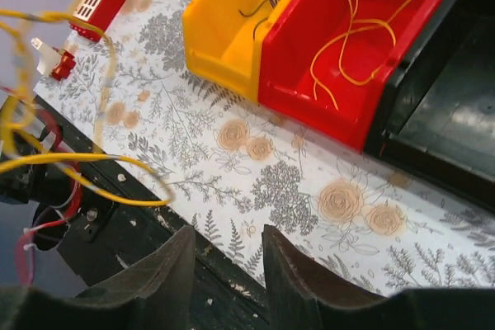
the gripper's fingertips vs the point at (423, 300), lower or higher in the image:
higher
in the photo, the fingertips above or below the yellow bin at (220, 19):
below
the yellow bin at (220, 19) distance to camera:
39.1 cm
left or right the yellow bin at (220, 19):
left
